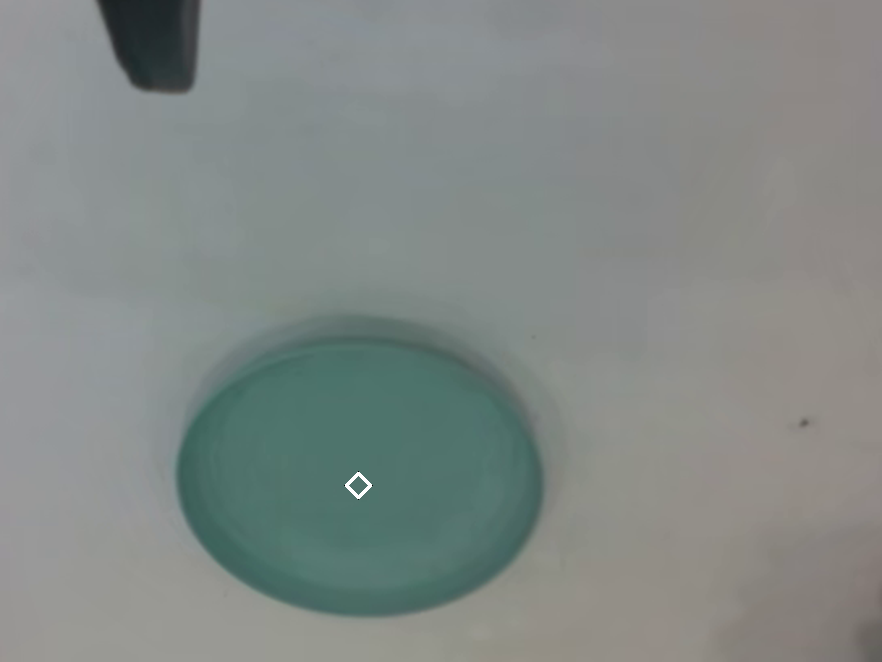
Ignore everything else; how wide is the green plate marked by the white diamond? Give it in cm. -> ~20.0 cm
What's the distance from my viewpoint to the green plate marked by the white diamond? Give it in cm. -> ~56.3 cm
